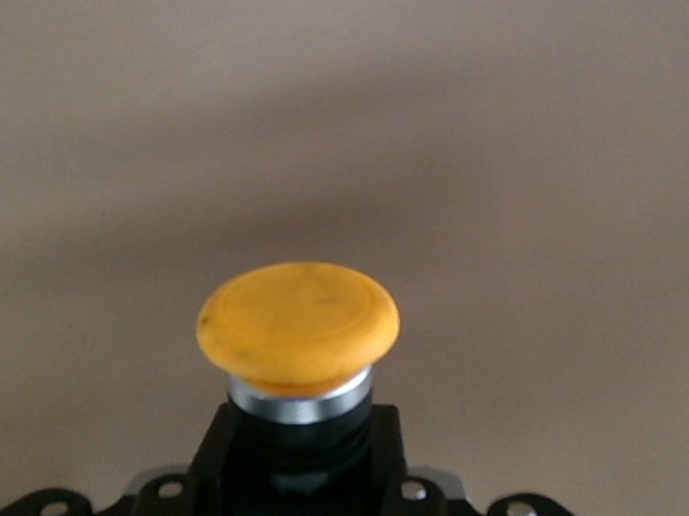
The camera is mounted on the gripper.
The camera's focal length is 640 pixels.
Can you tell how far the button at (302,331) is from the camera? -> Roughly 129 millimeters.
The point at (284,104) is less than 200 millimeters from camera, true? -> Nope.
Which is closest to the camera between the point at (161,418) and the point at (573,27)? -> The point at (573,27).
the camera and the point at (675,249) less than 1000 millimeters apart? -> Yep.
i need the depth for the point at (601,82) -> Roughly 430 millimeters.
